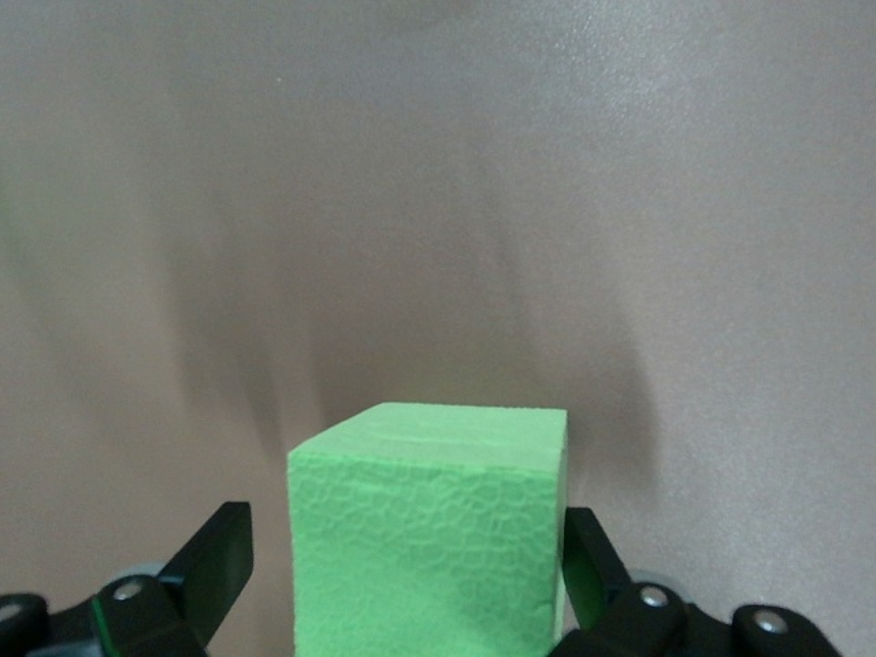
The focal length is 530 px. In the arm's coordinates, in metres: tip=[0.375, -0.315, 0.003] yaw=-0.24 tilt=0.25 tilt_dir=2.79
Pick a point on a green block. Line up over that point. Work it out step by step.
Green block: pixel (427, 507)
Where the gripper would land: (409, 534)
Offset right in the image ~ 0.019 m
Offset up in the image ~ 0.028 m
Image right, in the arm's axes = (cos(yaw), sin(yaw)) = (cos(-0.24), sin(-0.24)) = (0.971, -0.238)
Image up, in the arm's axes = (-sin(yaw), cos(yaw)) = (0.238, 0.971)
Move = offset right * image right + offset up * image up = 0.019 * (0.971, -0.238) + 0.028 * (0.238, 0.971) = (0.025, 0.023) m
New position = tip + move = (0.375, -0.315) + (0.025, 0.023) = (0.400, -0.292) m
Length of the move = sqrt(0.025**2 + 0.023**2) = 0.034 m
Lined up already (within 0.02 m)? 0.034 >= 0.02, so no
